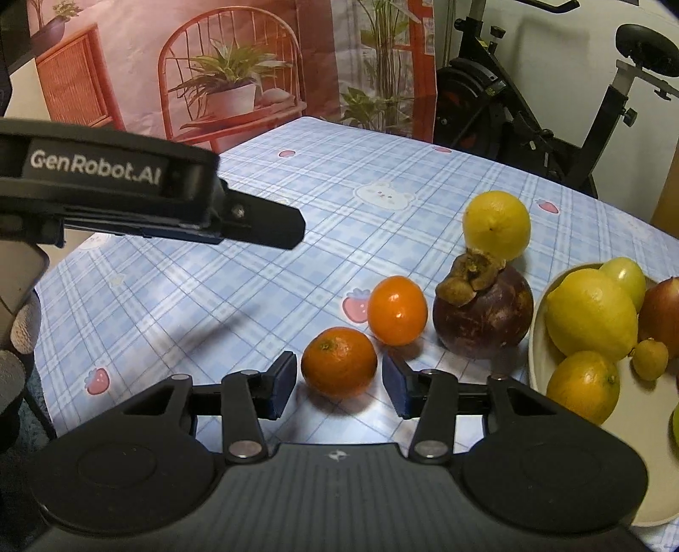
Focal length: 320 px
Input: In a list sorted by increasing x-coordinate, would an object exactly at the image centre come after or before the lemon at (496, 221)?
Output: before
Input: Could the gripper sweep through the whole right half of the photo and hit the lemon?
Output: yes
